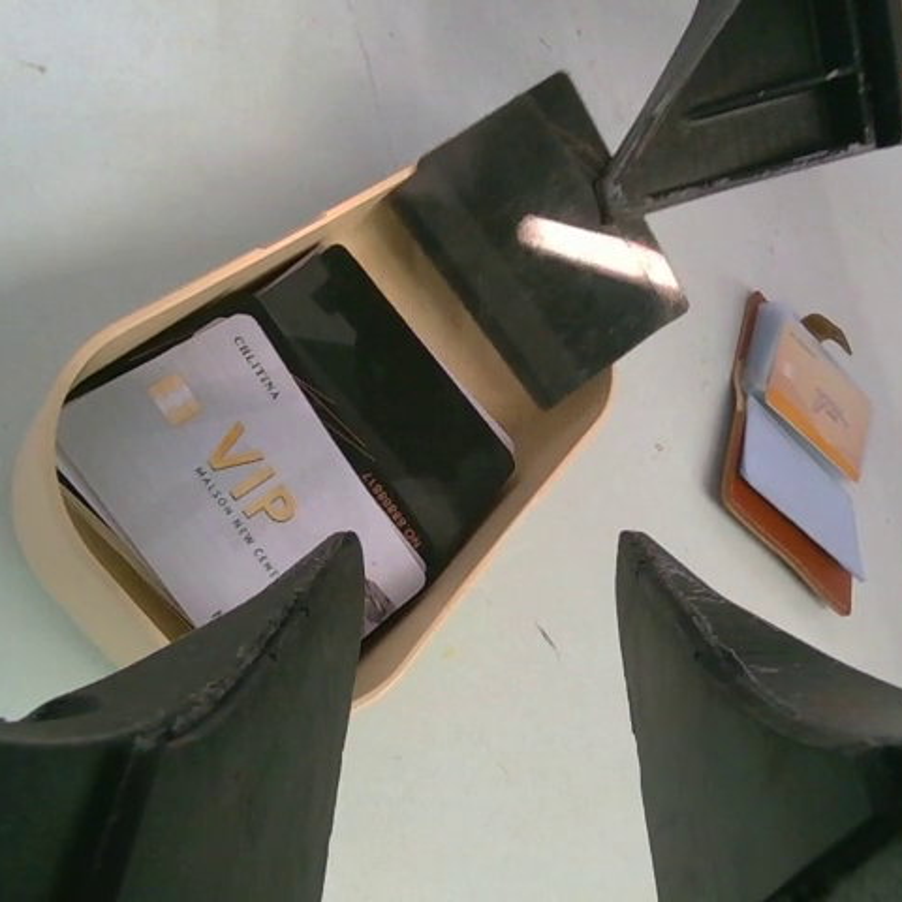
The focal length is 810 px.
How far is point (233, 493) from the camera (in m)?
0.196
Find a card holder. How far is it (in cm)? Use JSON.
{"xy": [816, 568], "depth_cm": 38.6}
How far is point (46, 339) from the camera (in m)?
0.205
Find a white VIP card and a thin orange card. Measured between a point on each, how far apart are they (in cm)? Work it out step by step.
White VIP card: at (202, 455), depth ≈ 19.4 cm
Thin orange card: at (816, 399), depth ≈ 42.8 cm
Gap in the image plane ≈ 24.3 cm
Depth gap = 42.8 - 19.4 = 23.4 cm
Distance = √(gap in the image plane² + depth gap²) = √(24.3² + 23.4²) = 33.7 cm
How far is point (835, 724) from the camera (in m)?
0.062
